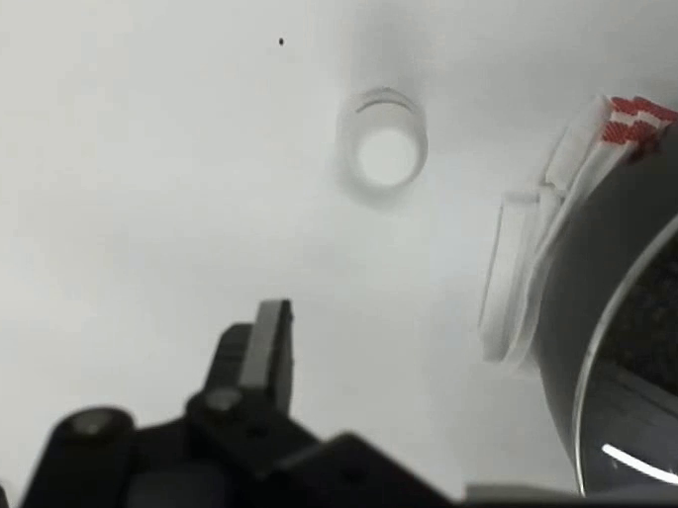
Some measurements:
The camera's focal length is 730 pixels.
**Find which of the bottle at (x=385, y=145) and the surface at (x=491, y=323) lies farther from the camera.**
The surface at (x=491, y=323) lies farther out.

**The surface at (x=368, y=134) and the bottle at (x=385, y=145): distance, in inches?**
0.3 in

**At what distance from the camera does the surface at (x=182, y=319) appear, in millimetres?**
Somewhere near 418 mm.

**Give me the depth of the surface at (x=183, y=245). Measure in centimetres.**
The camera is 40.3 cm from the surface at (x=183, y=245).

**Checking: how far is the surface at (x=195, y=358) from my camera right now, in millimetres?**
That's 426 mm.

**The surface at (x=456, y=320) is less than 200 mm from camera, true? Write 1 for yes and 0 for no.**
0

